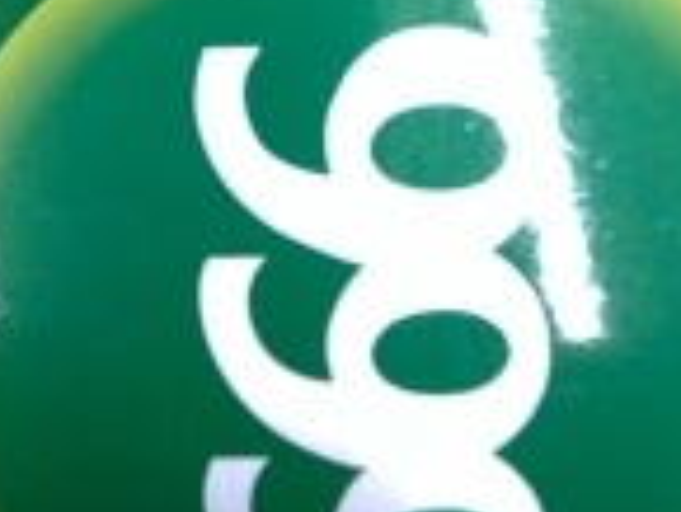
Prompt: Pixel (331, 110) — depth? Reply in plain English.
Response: That's 6.1 centimetres.

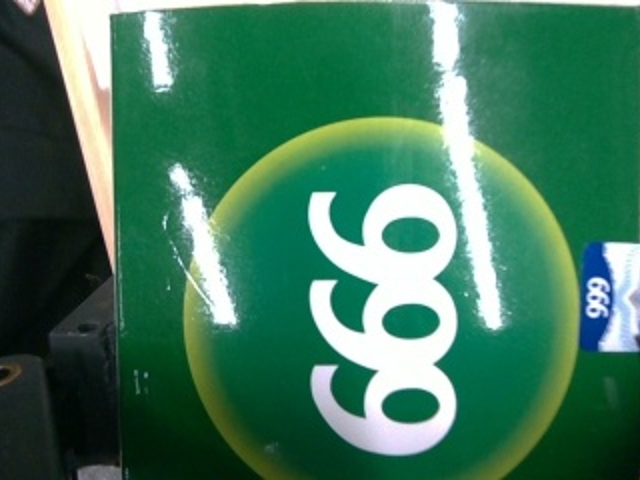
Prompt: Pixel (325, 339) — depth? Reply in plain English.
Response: That's 6.4 centimetres.

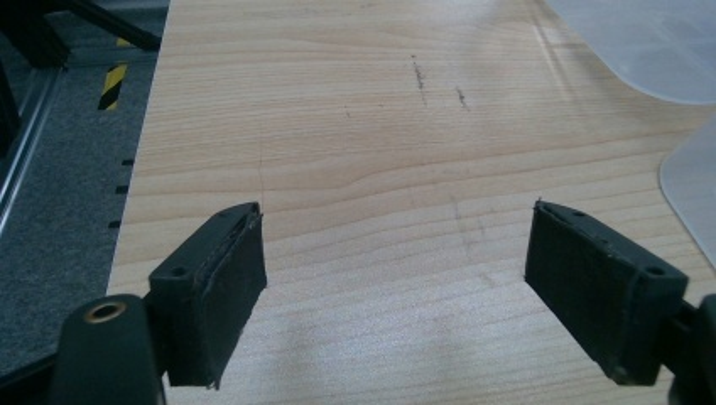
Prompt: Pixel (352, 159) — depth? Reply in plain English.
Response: That's 18.6 centimetres.

